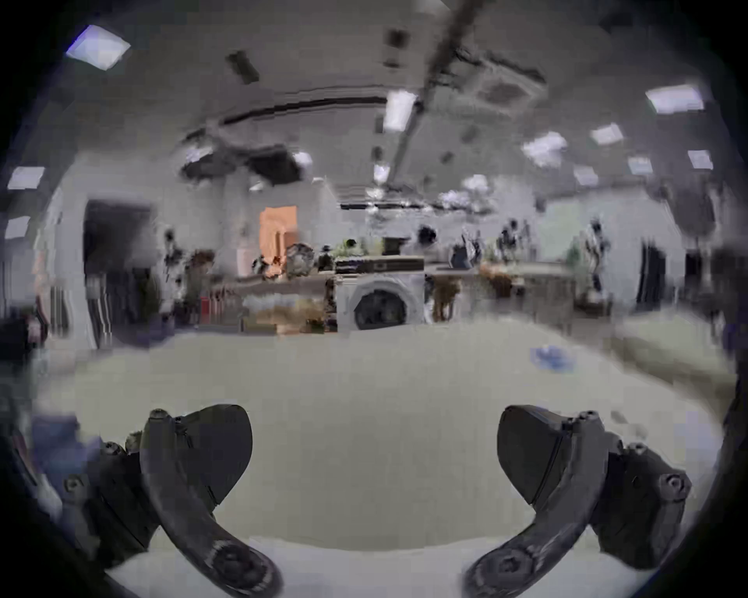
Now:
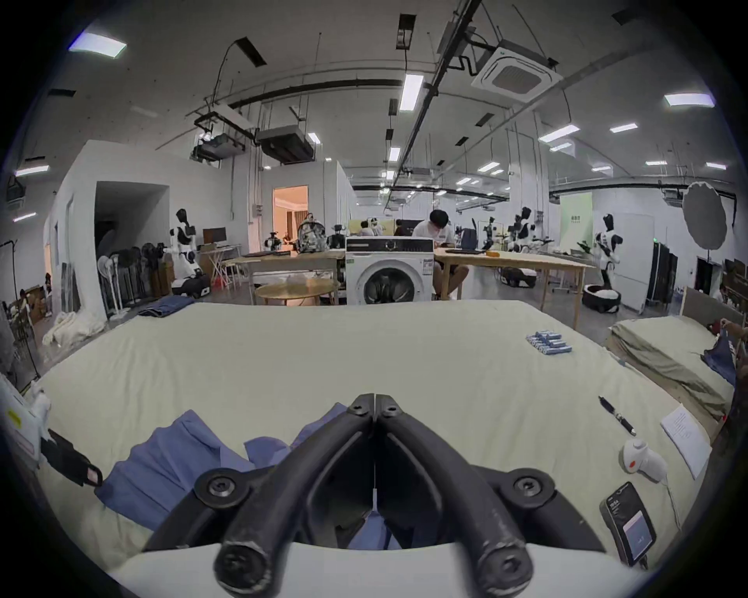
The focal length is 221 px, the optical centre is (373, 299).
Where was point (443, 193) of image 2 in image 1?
[430, 209]
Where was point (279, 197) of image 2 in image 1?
[267, 218]
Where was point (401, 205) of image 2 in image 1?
[388, 223]
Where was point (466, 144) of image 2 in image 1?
[452, 159]
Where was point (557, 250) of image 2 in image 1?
[546, 259]
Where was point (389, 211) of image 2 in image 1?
[377, 230]
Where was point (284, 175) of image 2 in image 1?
[272, 195]
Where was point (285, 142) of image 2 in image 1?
[273, 162]
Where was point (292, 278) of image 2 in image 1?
[281, 303]
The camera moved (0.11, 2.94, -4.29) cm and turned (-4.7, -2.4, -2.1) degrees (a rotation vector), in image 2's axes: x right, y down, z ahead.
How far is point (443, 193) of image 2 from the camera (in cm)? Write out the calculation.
Match in image 1: (430, 209)
Lens distortion: too large to triangulate
Estimated depth ~ 742.8 cm
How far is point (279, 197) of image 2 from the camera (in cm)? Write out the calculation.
Match in image 1: (267, 218)
Lens distortion: too large to triangulate
Estimated depth ~ 619.3 cm
